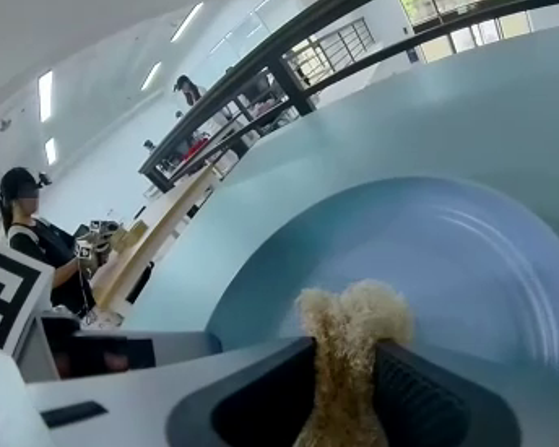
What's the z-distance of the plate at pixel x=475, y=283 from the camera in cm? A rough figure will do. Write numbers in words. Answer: Ten centimetres
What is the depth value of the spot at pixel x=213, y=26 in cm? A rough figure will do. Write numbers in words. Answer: Four hundred thirty-seven centimetres
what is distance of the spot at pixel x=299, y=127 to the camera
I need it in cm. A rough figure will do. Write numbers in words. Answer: Sixty-two centimetres
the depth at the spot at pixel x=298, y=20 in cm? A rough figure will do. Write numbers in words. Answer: Sixty-two centimetres
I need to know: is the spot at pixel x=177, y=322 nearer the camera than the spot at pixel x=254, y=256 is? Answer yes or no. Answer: No
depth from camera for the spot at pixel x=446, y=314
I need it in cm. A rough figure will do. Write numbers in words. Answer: Eleven centimetres
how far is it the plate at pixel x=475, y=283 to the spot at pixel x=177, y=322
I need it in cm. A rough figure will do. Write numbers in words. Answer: Thirty-five centimetres
